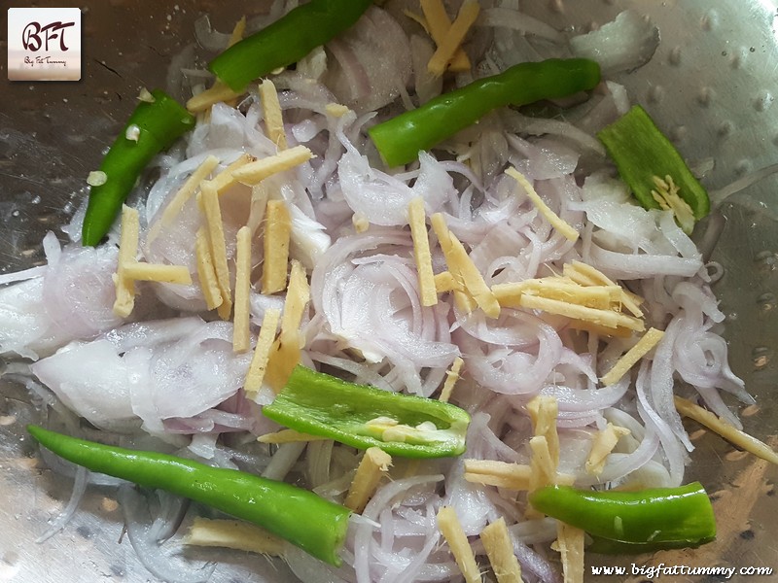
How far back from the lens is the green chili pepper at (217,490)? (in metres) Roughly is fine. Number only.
0.17

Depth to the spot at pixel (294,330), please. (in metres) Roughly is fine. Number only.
0.17

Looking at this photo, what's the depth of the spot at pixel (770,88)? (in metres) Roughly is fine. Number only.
0.18

